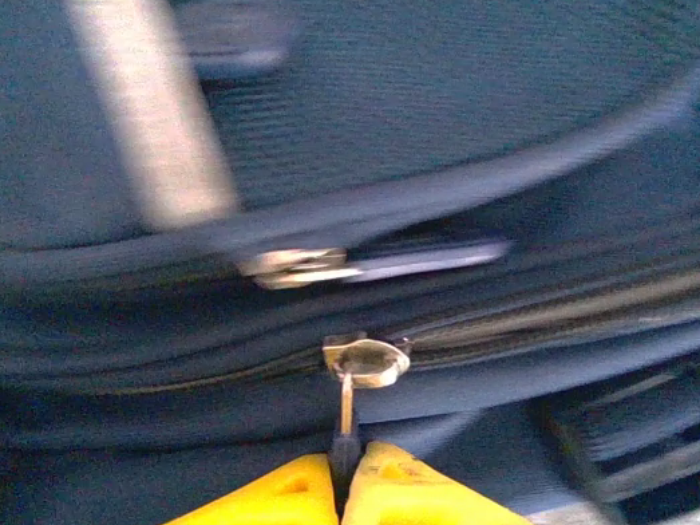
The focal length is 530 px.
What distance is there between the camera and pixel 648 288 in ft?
0.318

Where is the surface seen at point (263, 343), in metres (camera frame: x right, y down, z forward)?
(-0.016, 0.015, 0.094)

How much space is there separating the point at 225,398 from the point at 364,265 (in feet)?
0.127

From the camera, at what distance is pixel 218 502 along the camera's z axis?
0.233ft

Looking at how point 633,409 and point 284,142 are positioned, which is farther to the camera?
point 633,409

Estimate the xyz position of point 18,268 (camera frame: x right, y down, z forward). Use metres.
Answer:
(-0.051, 0.001, 0.080)

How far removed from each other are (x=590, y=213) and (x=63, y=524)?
0.117m

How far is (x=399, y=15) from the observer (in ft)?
0.282

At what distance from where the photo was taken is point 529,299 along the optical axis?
95 millimetres

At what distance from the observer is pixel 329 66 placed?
0.277 ft

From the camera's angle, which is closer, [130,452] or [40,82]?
[40,82]

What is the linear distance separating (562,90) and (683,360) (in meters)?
0.060

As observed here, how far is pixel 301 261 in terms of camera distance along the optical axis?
0.086m

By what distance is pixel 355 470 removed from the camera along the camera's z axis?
0.081 meters

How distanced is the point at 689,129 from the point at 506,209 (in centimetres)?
4.0

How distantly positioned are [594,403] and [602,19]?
0.231ft

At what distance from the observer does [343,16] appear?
0.085 m

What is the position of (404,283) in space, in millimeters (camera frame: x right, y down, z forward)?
(10, 4, 95)

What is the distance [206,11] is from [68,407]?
76mm

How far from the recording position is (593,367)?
0.101 m
